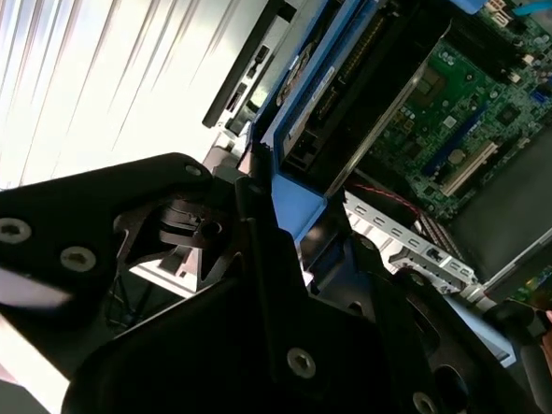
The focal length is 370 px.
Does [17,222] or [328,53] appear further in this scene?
[328,53]

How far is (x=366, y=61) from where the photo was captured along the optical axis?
0.13m

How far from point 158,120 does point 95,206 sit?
447mm

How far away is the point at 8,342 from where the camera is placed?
6.2 cm

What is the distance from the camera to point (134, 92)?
47.7 centimetres

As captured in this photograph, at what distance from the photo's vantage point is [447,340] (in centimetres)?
10.3

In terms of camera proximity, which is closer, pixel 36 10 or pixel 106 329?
pixel 106 329

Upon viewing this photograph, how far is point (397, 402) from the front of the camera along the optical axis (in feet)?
0.23

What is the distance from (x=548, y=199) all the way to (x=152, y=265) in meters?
0.55

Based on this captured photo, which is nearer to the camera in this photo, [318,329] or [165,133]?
[318,329]

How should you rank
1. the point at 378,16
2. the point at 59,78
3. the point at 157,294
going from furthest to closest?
the point at 157,294, the point at 59,78, the point at 378,16

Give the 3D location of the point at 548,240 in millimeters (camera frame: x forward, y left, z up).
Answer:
(361, -266, -33)

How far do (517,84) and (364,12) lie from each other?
0.41 m

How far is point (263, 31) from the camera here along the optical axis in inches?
11.18

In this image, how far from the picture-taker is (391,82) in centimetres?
12.7

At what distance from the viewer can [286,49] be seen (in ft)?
0.98

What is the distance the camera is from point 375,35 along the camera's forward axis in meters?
0.12

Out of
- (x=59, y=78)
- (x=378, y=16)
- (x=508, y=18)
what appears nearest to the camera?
(x=378, y=16)

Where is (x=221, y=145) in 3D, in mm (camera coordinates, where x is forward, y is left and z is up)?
(506, 74, 84)

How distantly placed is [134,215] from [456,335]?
9.2 cm

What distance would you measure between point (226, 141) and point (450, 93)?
288 mm

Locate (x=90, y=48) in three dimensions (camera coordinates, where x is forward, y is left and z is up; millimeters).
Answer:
(453, 231, 198)

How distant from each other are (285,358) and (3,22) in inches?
22.28
